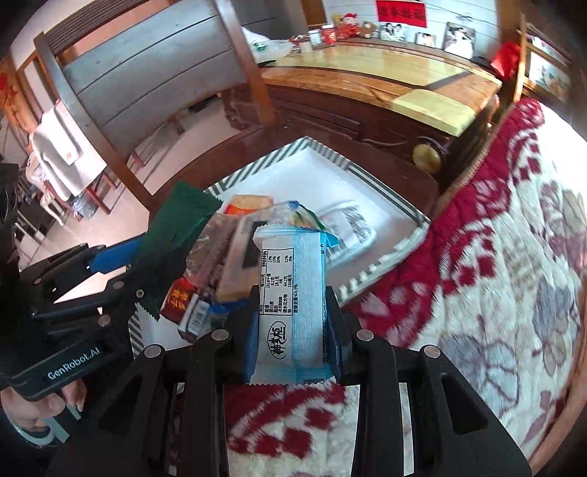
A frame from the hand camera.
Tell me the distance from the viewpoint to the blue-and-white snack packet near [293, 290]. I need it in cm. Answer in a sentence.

The depth of the blue-and-white snack packet near [293, 290] is 10.1 cm.

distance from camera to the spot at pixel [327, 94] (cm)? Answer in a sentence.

The picture puts the spot at pixel [327, 94] at a depth of 55.0 cm.

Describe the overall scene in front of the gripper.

A black gripper holds a light blue and white packet with printed labels over a white box with a striped rim, which sits on a wooden chair and contains assorted packaged items. To the right is a surface covered with a patterned fabric in dark red, white and grey, and on the left a hand is holding a black device marked GoPro. A wooden table with various items on it stands in the background.

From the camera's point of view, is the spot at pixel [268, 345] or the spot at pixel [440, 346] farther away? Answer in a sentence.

Between the spot at pixel [440, 346] and the spot at pixel [268, 345], the object deeper in the scene is the spot at pixel [440, 346].

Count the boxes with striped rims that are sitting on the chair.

One

